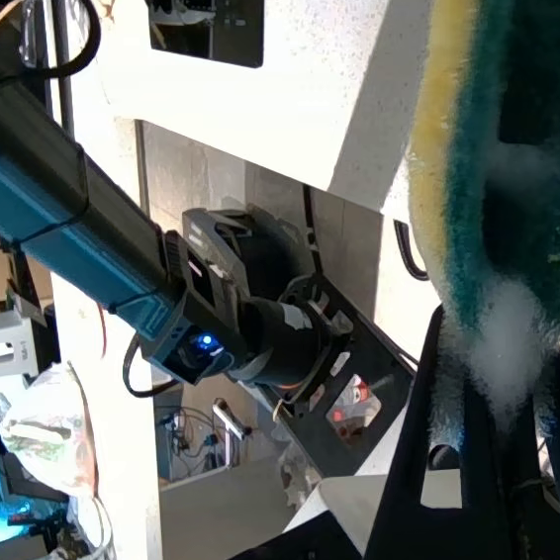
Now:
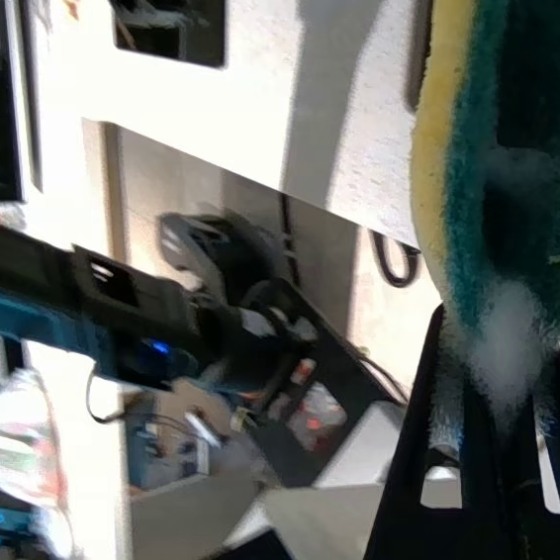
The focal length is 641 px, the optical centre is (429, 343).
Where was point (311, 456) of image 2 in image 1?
[347, 446]
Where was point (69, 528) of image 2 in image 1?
[103, 517]
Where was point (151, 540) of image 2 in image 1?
[179, 530]
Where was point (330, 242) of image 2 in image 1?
[354, 236]
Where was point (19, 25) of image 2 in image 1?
[53, 23]
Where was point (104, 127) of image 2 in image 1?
[136, 124]
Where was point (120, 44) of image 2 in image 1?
[153, 43]
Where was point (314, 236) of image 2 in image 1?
[337, 230]
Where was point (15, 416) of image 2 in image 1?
[50, 408]
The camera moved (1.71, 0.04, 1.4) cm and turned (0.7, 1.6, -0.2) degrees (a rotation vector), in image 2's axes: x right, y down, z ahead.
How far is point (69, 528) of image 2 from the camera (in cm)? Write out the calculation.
In image 1: (103, 517)
Lens distortion: small
Without the rotation = (103, 517) rotated by (-0.7, -1.6, 0.2) degrees = (78, 527)
Disparity in x = 78 - 69 = 9 px, too small to triangulate
Estimated depth ~ 154.8 cm
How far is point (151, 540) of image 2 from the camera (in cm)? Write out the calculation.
In image 1: (179, 530)
Lens distortion: small
Without the rotation = (179, 530) rotated by (-0.7, -1.6, 0.2) degrees = (157, 540)
Disparity in x = 157 - 151 = 6 px, too small to triangulate
Estimated depth ~ 173.9 cm
